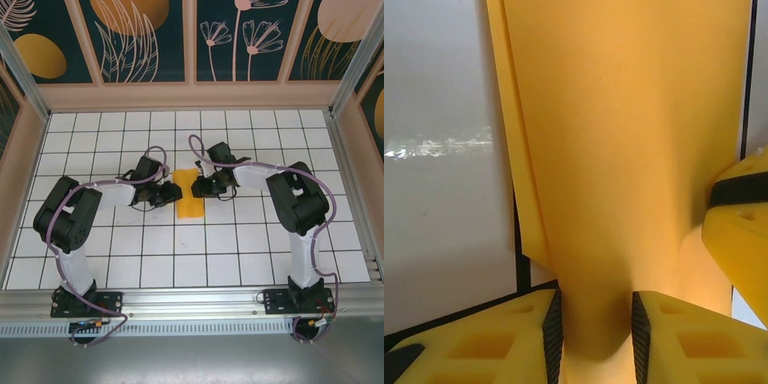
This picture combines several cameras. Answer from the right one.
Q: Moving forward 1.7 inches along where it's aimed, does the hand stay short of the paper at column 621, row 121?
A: No
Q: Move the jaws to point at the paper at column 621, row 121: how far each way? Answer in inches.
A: Right by 0.2 inches, up by 1.7 inches
